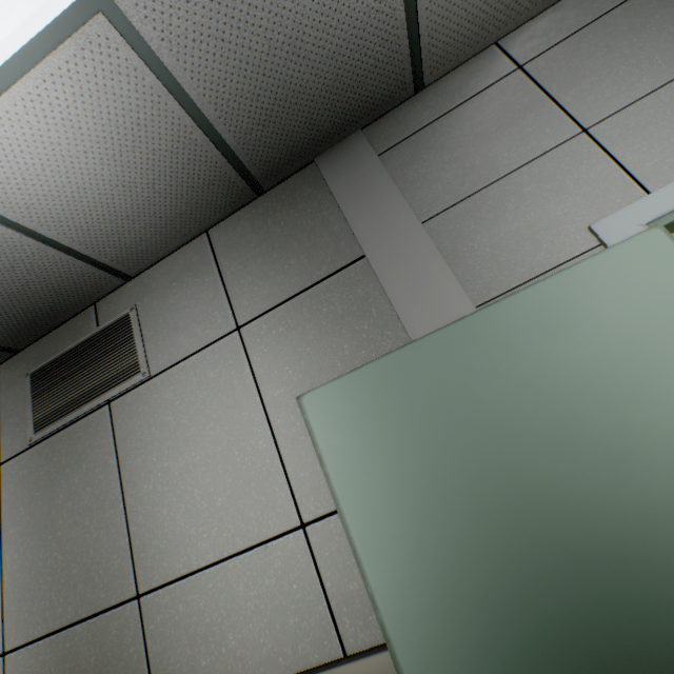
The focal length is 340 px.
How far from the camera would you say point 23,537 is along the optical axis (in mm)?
1915

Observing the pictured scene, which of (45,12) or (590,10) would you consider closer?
(45,12)

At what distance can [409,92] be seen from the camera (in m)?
1.75

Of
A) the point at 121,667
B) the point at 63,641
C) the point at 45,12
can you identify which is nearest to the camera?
the point at 45,12

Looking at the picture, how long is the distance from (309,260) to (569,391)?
1.26 meters

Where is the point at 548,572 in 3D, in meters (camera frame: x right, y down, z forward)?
(0.62, 0.69, 0.99)

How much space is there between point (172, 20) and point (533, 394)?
1786 millimetres

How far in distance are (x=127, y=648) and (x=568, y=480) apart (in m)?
2.01

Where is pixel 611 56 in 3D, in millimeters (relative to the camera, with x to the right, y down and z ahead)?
(1231, -1259, 1512)

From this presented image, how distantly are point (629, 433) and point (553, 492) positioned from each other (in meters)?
0.30

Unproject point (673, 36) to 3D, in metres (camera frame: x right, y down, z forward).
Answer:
(1.44, -1.29, 1.45)

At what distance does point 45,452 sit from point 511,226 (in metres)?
2.82

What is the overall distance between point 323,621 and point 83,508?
1.43 metres

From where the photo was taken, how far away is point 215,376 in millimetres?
1771

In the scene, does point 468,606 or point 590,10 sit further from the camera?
point 590,10

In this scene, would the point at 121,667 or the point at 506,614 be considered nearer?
the point at 506,614

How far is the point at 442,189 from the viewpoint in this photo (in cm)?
161

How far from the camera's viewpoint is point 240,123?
1562 millimetres

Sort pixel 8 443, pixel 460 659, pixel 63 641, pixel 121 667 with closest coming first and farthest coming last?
pixel 460 659 < pixel 121 667 < pixel 63 641 < pixel 8 443

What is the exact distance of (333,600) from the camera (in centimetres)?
133

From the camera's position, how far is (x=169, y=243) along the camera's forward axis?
2004 millimetres

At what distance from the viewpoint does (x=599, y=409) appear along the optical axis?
3.53 ft

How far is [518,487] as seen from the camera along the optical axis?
3.50ft
